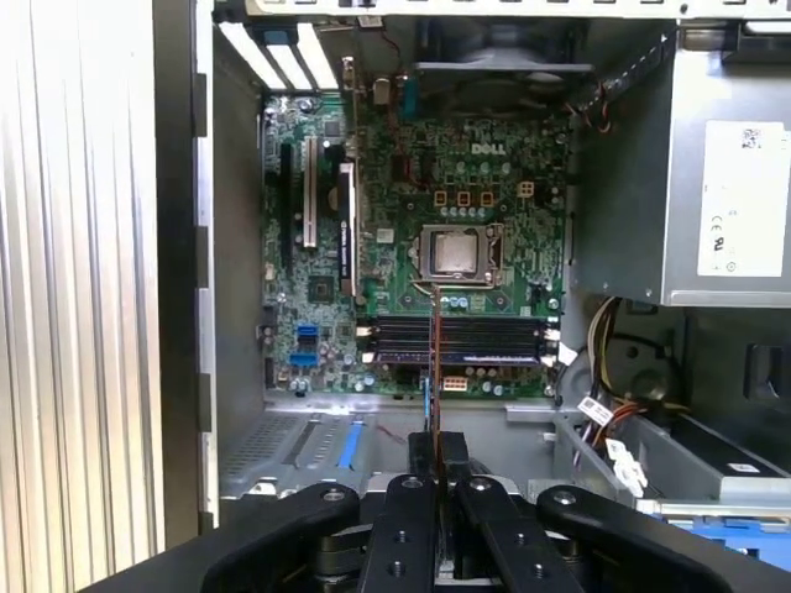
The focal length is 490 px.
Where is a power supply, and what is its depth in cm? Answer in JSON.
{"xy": [731, 161], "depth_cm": 24.7}
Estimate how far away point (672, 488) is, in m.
0.31
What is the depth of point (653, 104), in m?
0.27
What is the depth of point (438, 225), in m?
0.39
